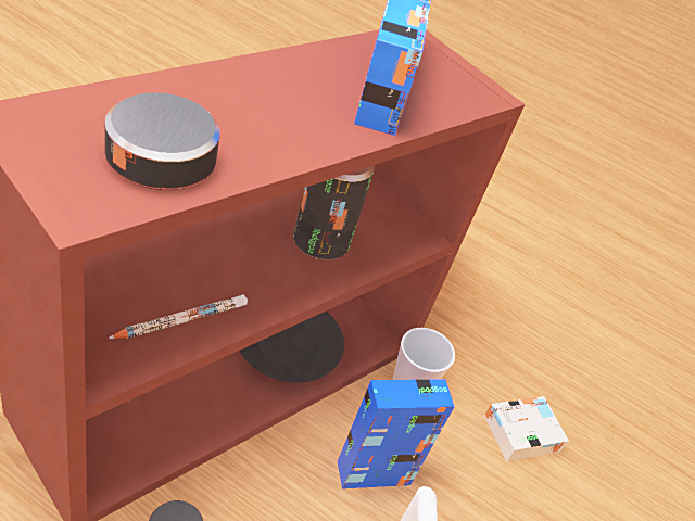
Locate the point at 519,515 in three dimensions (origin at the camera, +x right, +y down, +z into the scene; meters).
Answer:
(0.210, 0.311, 0.923)

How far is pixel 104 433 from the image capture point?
2.804 feet

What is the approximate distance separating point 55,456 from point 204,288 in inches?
8.38

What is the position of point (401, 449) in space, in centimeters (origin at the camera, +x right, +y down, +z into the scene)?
(6.0, 21.3, 85.0)

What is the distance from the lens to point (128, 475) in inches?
32.50

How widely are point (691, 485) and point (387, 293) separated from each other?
0.482 metres

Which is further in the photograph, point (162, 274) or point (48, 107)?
point (162, 274)

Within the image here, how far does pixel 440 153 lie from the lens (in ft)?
2.904

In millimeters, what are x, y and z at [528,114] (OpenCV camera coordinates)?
(392, -316, 1637)

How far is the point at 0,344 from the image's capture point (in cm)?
75.1

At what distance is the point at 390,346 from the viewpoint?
104.6 centimetres

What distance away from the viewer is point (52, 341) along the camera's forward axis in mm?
591

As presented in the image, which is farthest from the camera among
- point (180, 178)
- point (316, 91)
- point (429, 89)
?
point (429, 89)

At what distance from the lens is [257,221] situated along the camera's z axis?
34.14 inches

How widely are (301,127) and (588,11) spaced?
1.740 metres

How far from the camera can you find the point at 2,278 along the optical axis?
65.3 centimetres

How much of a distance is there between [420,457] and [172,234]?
0.378 m

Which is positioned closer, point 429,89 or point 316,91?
point 316,91

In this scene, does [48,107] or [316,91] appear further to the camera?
[316,91]

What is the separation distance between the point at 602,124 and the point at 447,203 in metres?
0.930

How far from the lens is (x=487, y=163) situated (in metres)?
0.835

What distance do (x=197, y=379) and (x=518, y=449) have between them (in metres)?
0.414

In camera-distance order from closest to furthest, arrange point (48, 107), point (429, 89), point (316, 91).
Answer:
point (48, 107)
point (316, 91)
point (429, 89)
